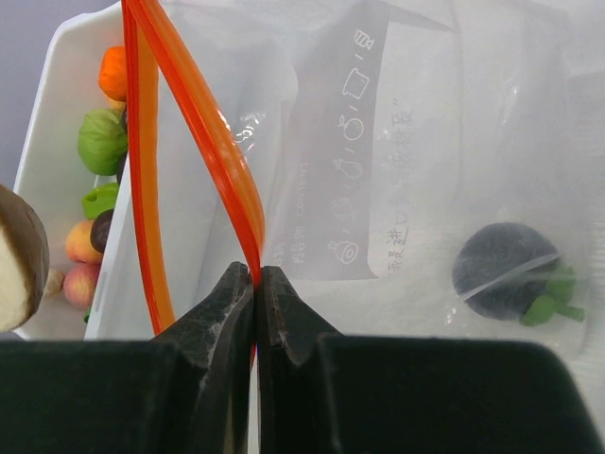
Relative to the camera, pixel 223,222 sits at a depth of 0.491 metres.
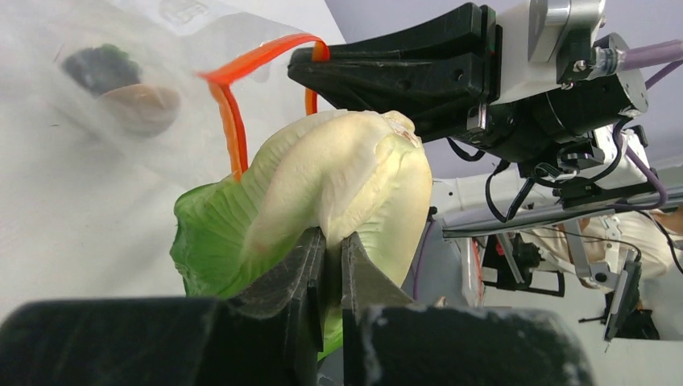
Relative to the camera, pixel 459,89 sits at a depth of 0.198 metres.
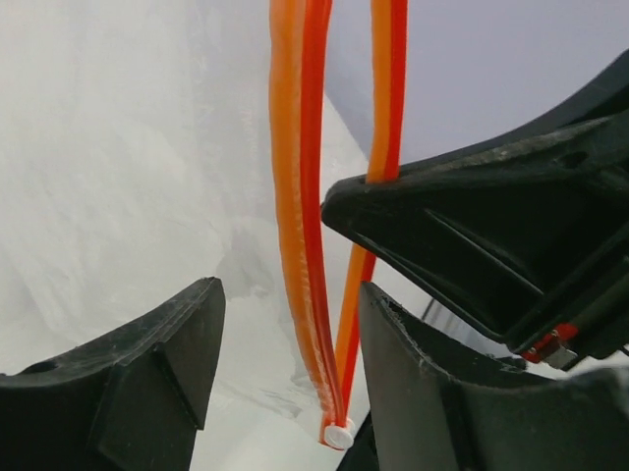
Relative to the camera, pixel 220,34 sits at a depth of 0.565 metres.
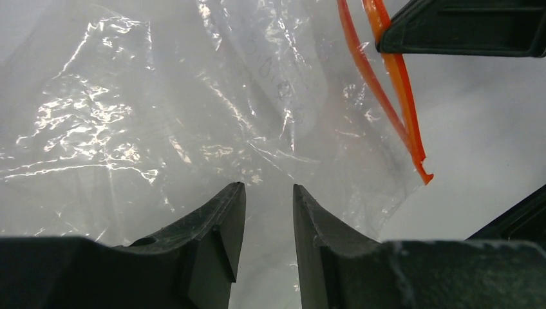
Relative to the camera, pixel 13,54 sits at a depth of 0.177 metres.
